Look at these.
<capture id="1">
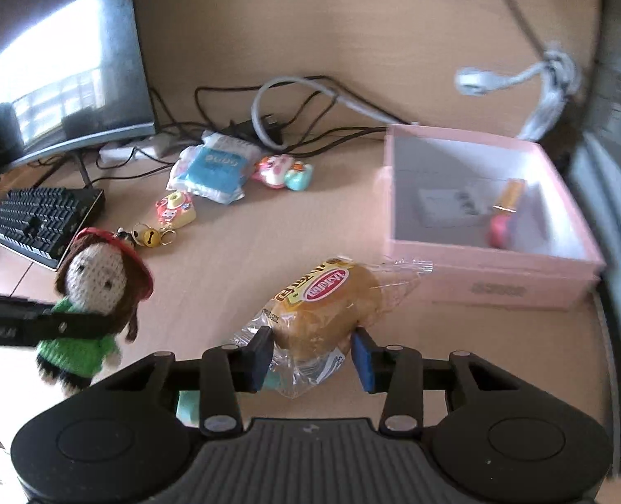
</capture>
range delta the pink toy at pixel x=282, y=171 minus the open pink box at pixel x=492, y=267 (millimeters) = 155
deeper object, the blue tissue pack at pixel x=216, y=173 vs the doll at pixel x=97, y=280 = blue tissue pack
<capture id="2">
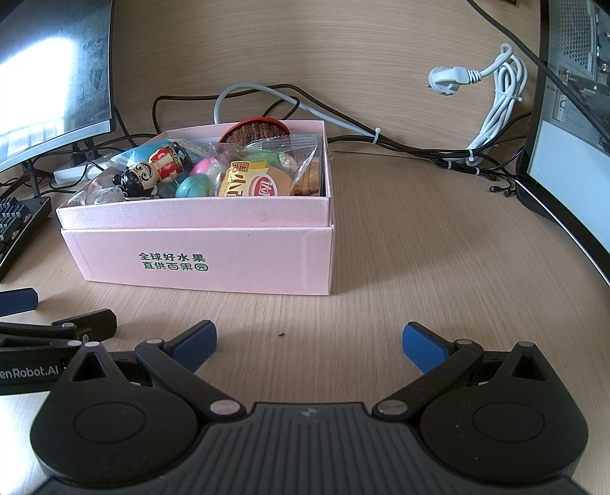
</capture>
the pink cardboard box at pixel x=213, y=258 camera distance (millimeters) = 167
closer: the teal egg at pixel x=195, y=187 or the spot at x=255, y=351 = spot at x=255, y=351
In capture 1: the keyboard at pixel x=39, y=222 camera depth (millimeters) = 341
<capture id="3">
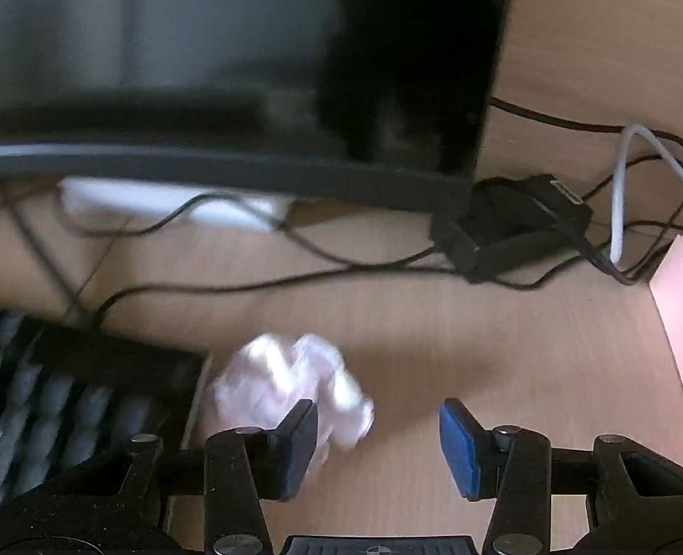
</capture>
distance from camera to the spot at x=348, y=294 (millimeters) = 276
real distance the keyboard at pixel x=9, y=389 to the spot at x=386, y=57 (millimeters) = 200
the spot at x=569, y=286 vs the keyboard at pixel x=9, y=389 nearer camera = keyboard at pixel x=9, y=389
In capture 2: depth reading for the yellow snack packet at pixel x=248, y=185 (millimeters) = 174
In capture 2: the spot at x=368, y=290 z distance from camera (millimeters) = 186
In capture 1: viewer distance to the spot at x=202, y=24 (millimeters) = 351
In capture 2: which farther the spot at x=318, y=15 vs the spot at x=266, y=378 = spot at x=318, y=15
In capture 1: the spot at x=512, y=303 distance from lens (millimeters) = 249
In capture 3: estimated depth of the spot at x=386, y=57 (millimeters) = 157
